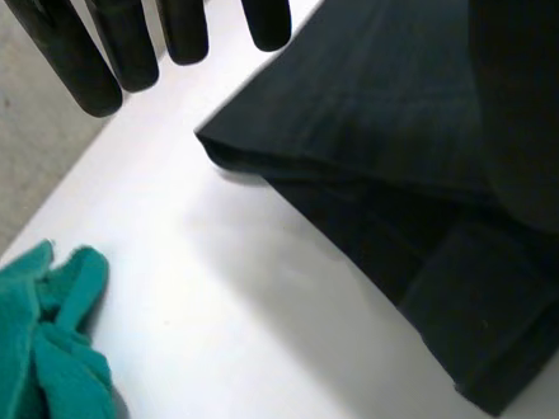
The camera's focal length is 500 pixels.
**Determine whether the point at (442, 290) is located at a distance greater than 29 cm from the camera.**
No.

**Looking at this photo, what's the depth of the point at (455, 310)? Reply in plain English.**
Maybe 17.0 cm.

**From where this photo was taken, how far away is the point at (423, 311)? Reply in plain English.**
Around 17.7 cm.

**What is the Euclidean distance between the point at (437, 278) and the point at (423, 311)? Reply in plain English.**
Straight line: 1.3 cm.

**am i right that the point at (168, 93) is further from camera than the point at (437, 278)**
Yes.

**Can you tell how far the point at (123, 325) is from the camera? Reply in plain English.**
The camera is 30.0 cm from the point at (123, 325).

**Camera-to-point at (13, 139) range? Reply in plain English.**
It's about 55.7 cm away.

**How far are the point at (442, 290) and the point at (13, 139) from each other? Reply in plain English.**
About 53.6 cm.

